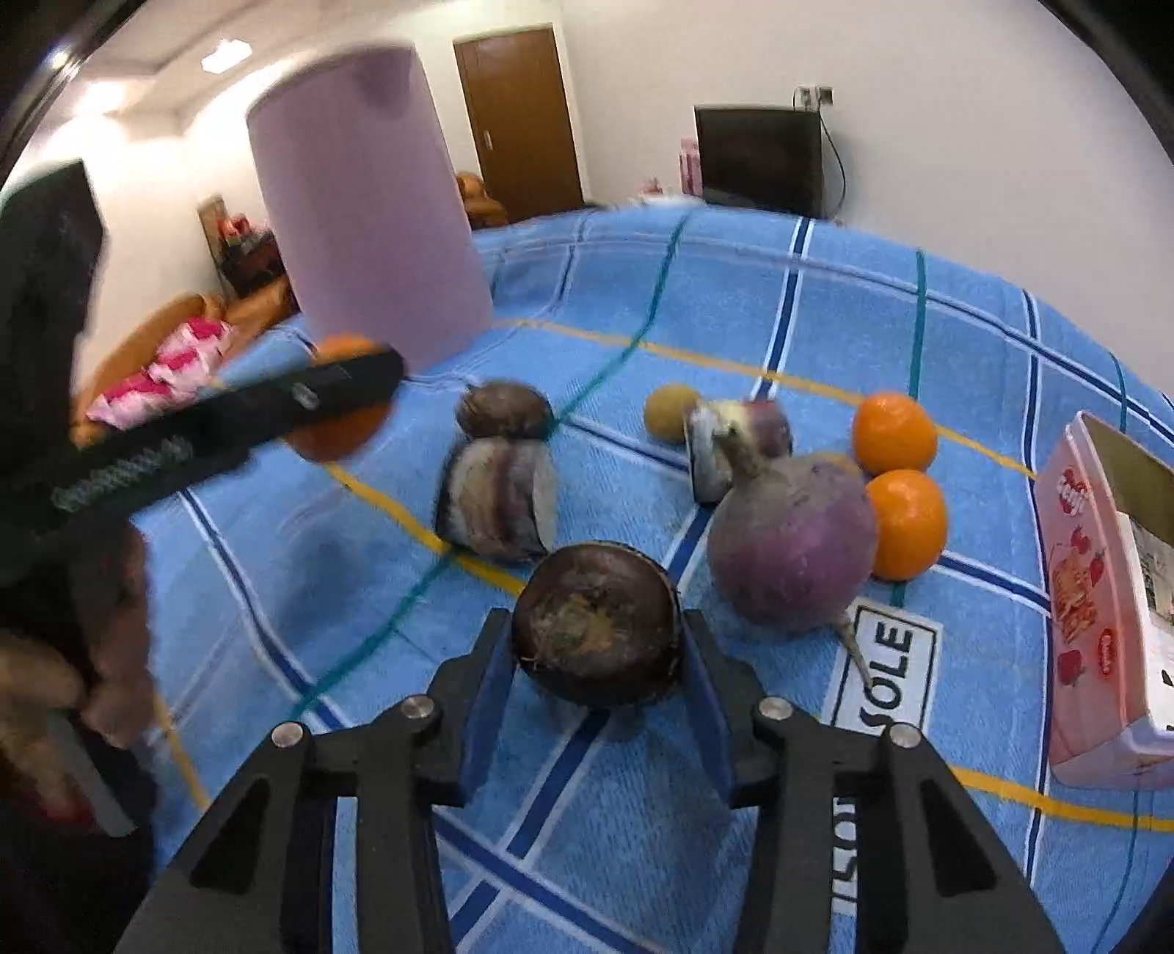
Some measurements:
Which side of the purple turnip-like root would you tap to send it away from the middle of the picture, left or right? Left.
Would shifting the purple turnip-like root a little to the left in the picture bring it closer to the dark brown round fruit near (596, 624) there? Yes.
